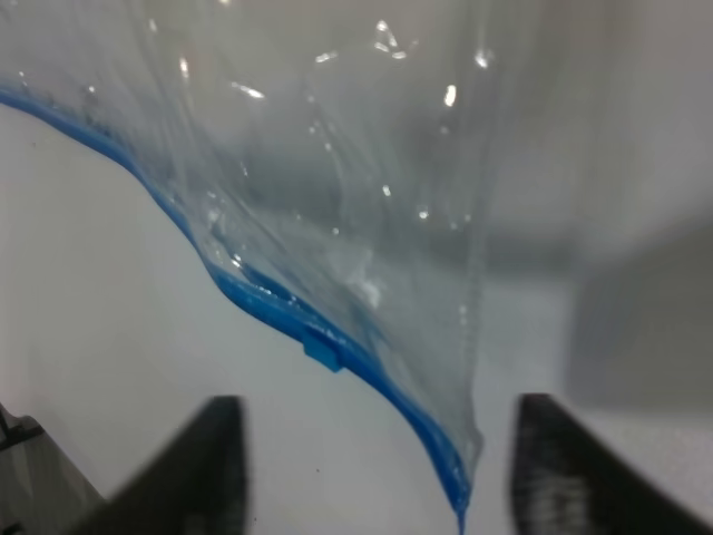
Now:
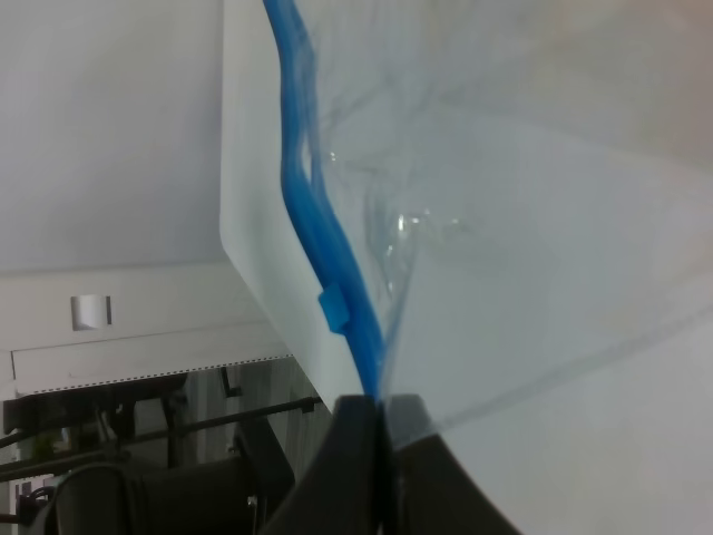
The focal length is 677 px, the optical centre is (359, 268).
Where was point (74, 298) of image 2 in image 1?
out of view
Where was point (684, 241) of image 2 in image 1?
[184, 49]
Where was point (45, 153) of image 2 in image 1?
out of view
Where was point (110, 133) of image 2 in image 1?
out of view
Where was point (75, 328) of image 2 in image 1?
out of view
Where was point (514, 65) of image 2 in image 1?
out of view
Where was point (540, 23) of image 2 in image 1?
out of view
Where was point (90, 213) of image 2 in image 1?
out of view
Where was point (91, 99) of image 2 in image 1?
out of view
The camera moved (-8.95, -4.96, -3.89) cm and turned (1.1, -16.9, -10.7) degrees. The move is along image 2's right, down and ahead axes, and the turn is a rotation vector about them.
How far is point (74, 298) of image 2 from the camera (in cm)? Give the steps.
Same point in image 1: out of view, so can't triangulate
Depth by eye ≈ 119.3 cm
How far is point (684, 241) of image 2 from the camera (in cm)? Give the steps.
Same point in image 1: (184, 49)
Lens distortion: small
Without the rotation = (184, 49) rotated by (-1.1, 16.9, 10.7) degrees = (428, 59)
Parallax in x = 428 - 684 = -256 px
Pixels from centre = 428 - 359 = 69 px
Depth = (focal length * move right - pixels from centre * move ahead) / parallax = (677 * (-8.95) - 69 * (-3.89)) / (-256) = (-6059.15 - (-268.41)) / (-256) = -5790.74 / (-256) = 22.6 cm
